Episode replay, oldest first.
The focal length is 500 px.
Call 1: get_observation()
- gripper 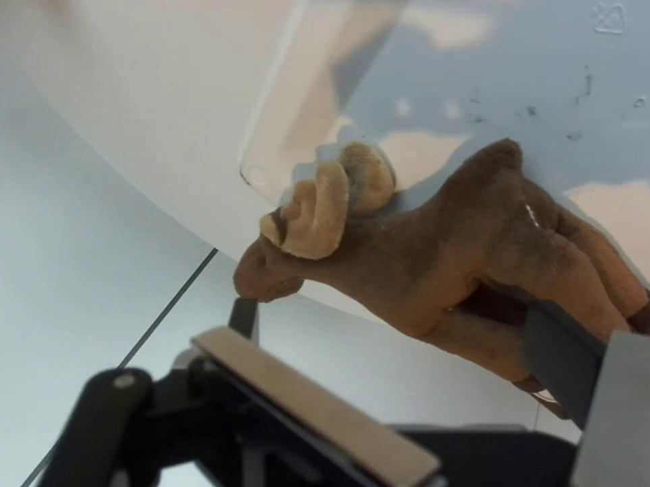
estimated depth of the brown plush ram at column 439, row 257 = 22 centimeters
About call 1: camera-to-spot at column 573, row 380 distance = 14 centimeters
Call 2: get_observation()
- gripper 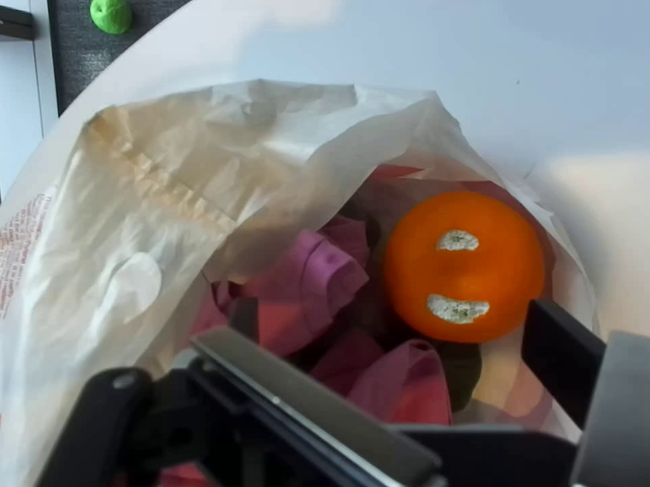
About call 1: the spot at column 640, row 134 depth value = 20 centimeters
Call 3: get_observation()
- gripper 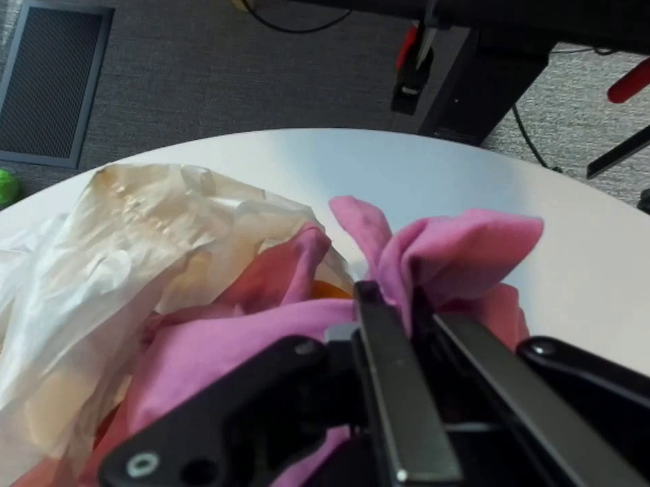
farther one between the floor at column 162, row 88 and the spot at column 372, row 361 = the floor at column 162, row 88
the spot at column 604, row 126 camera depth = 126 centimeters
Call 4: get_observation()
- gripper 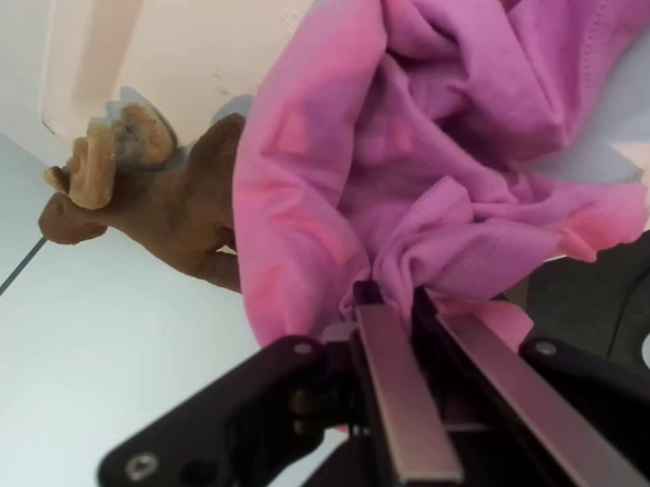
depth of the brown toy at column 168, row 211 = 27 centimeters
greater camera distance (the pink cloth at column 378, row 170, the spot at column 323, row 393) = the pink cloth at column 378, row 170
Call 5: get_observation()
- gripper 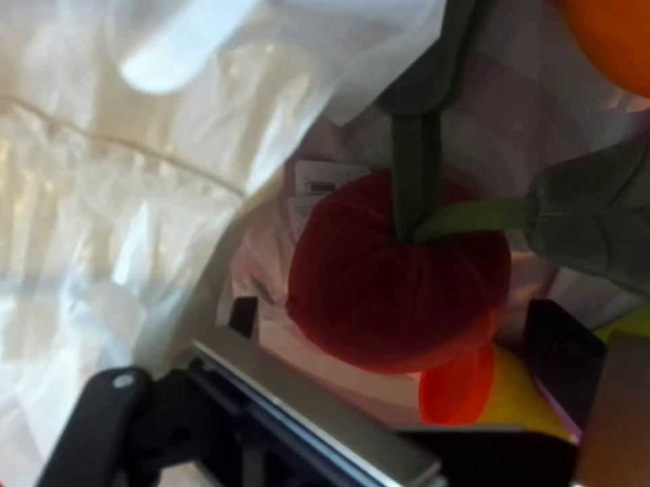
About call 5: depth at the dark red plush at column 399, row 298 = 17 centimeters
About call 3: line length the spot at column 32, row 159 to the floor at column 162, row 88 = 38 centimeters
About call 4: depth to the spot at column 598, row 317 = 162 centimeters
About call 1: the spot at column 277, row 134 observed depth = 27 centimeters
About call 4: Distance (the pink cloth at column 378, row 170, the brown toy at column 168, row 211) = 13 centimeters
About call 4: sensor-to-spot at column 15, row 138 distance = 65 centimeters
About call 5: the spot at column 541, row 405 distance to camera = 23 centimeters
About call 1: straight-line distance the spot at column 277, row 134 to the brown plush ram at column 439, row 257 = 11 centimeters
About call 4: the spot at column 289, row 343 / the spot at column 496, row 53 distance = 11 centimeters
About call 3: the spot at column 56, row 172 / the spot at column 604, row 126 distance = 138 centimeters
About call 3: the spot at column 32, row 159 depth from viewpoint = 126 centimeters
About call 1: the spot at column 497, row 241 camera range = 21 centimeters
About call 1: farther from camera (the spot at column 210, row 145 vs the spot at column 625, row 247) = the spot at column 210, row 145
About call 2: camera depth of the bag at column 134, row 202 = 18 centimeters
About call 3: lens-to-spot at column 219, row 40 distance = 133 centimeters
